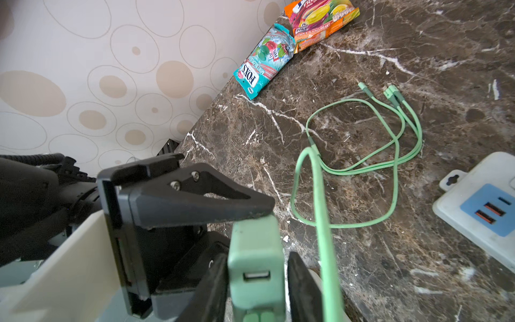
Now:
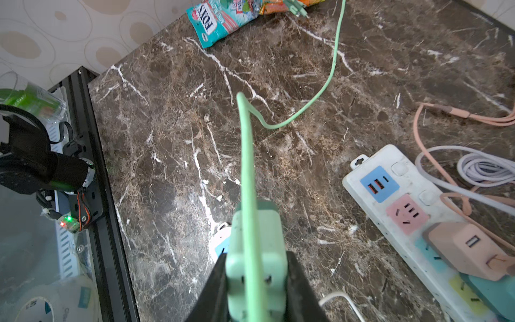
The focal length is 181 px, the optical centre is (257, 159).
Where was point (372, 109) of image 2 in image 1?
[454, 110]
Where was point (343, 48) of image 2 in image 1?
[394, 53]
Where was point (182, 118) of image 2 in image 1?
[242, 164]
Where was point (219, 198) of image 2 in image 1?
[285, 239]
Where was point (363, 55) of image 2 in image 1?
[424, 51]
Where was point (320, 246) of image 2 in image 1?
[421, 297]
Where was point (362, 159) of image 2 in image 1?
[457, 176]
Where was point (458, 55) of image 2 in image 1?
out of view
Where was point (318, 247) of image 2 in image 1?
[417, 297]
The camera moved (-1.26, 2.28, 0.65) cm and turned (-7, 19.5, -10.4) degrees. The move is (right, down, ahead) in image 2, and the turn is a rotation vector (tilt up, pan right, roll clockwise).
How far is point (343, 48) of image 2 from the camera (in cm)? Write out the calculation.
Match in image 1: (394, 53)
Lens distortion: small, but non-square pixels can throw off triangulation
Estimated depth: about 33.2 cm
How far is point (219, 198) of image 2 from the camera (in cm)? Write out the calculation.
Match in image 1: (285, 239)
Lens distortion: small, but non-square pixels can throw off triangulation
Estimated depth: about 30.4 cm
